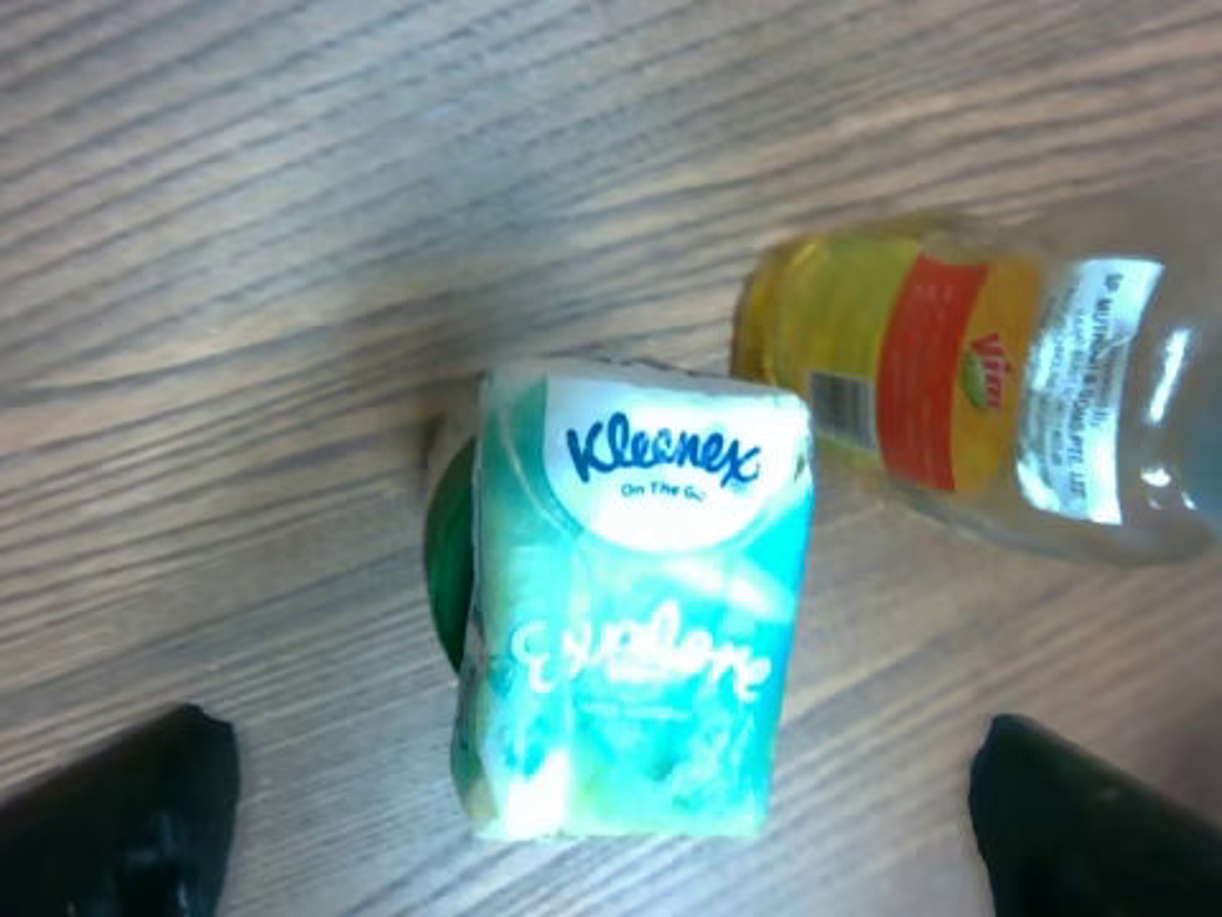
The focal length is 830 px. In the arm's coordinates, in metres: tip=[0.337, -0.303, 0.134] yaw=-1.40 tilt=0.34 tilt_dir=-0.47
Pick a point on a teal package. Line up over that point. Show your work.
Teal package: pixel (645, 462)
Where the gripper would land: (546, 646)
Gap right in the picture: about 0.015 m
Gap up in the picture: about 0.028 m
Picture right, in the arm's axes = (cos(yaw), sin(yaw)) = (cos(-1.40), sin(-1.40)) = (0.170, -0.985)
Picture up, in the arm's axes = (-sin(yaw), cos(yaw)) = (0.985, 0.170)
Move = gap right * picture right + gap up * picture up = 0.015 * (0.170, -0.985) + 0.028 * (0.985, 0.170) = (0.030, -0.010) m
Goal = tip + move = (0.337, -0.303) + (0.030, -0.010) = (0.367, -0.313) m
Distance to move = sqrt(0.030^2 + (-0.010)^2) = 0.032 m
Lined up to begin with (within 0.02 m)? 0.032 >= 0.02, so no
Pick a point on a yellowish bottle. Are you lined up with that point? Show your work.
Yellowish bottle: pixel (1039, 368)
Where the gripper would land: (546, 646)
Gap right in the picture: about 0.071 m
Gap up in the picture: about 0.042 m
Picture right, in the arm's axes = (cos(yaw), sin(yaw)) = (cos(-1.40), sin(-1.40)) = (0.170, -0.985)
Picture up, in the arm's axes = (-sin(yaw), cos(yaw)) = (0.985, 0.170)
Move = gap right * picture right + gap up * picture up = 0.071 * (0.170, -0.985) + 0.042 * (0.985, 0.170) = (0.053, -0.063) m
Goal = tip + move = (0.337, -0.303) + (0.053, -0.063) = (0.390, -0.366) m
Distance to move = sqrt(0.053^2 + (-0.063)^2) = 0.082 m
Lined up (within 0.02 m)? 0.082 >= 0.02, so no
